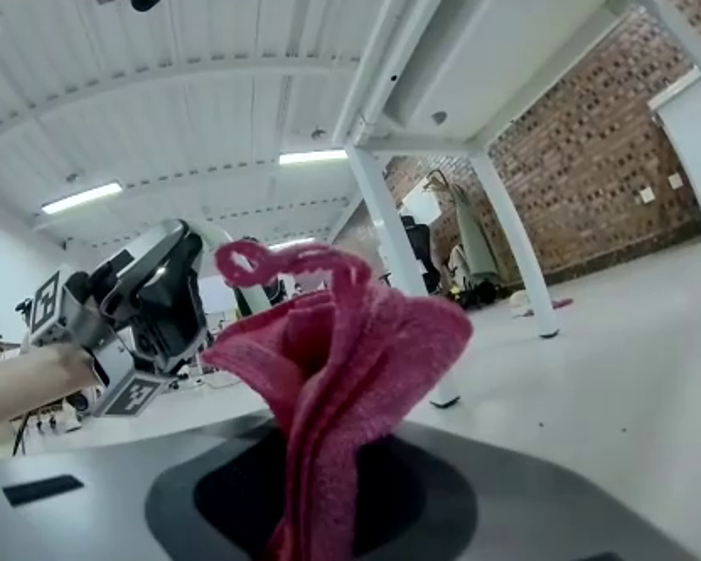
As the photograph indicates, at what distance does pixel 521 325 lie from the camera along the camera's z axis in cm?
108.8

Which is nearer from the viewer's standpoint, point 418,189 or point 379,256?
point 418,189

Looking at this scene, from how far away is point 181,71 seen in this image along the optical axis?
1685mm

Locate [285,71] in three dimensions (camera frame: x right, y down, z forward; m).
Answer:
(-0.588, -2.138, 2.112)

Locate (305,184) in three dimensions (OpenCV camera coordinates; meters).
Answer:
(-0.823, -1.851, 4.655)

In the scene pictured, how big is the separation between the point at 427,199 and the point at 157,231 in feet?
9.700

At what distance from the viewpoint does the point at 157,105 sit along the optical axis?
196.2cm

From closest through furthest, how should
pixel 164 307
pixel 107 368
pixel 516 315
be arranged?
1. pixel 107 368
2. pixel 164 307
3. pixel 516 315

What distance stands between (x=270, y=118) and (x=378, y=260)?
3107 millimetres

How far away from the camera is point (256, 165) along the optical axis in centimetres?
361.7

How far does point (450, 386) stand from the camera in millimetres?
550

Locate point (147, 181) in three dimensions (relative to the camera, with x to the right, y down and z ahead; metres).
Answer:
(-2.960, -1.523, 2.921)

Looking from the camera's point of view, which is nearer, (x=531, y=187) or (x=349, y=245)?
(x=531, y=187)

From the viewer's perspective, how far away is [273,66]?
2031 millimetres

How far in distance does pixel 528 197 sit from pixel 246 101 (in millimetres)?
3171

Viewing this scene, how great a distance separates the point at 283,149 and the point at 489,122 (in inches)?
135.78

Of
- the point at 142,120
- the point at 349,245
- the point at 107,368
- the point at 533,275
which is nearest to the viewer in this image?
the point at 107,368

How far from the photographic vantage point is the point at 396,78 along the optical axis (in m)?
0.464

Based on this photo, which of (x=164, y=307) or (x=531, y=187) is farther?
(x=531, y=187)

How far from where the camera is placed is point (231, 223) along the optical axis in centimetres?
504.8

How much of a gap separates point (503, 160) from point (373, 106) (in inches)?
95.95

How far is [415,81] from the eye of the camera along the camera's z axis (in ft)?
1.528

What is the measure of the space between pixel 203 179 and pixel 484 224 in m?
3.848
